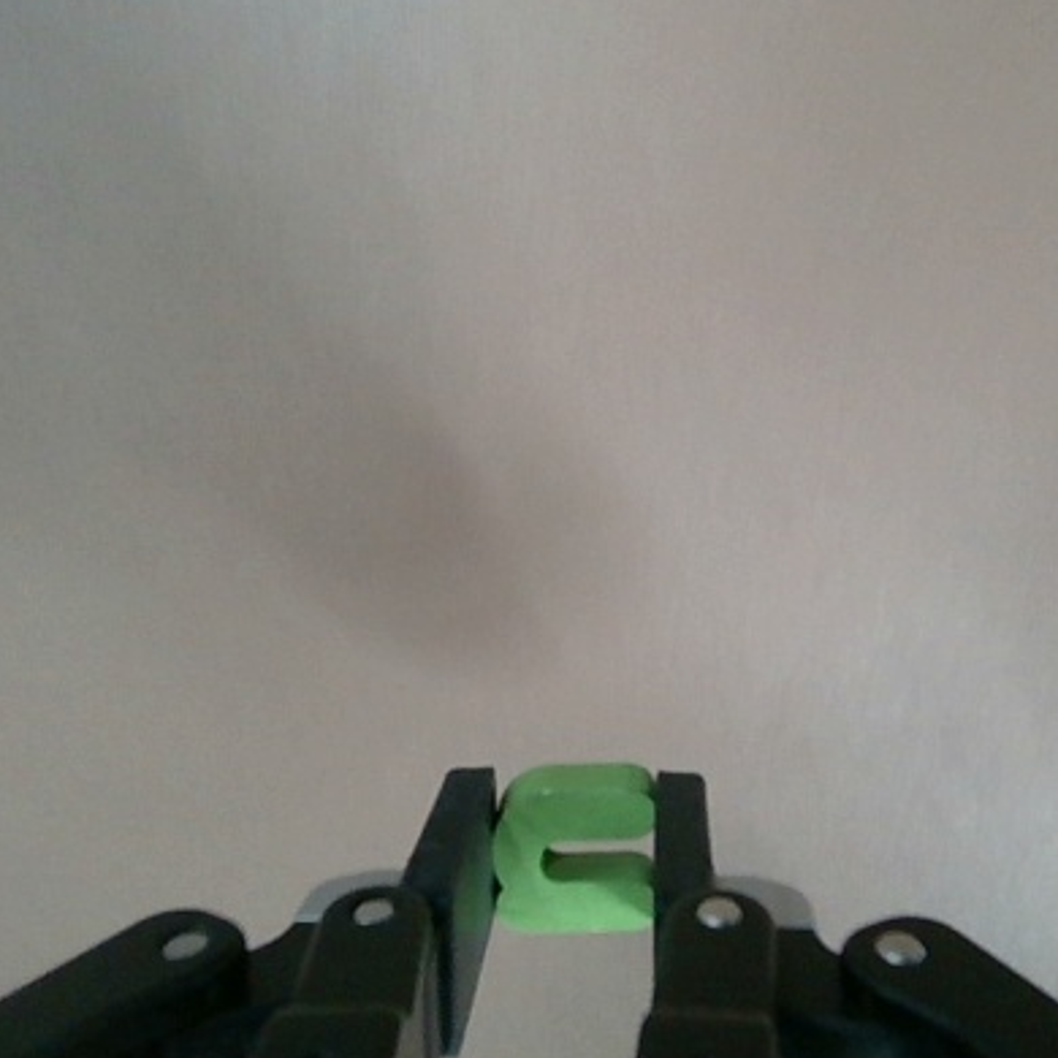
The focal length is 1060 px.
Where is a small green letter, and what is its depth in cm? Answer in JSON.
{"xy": [603, 801], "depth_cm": 15.4}
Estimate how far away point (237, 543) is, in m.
0.219
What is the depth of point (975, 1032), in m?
0.097
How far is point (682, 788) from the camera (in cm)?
15.4
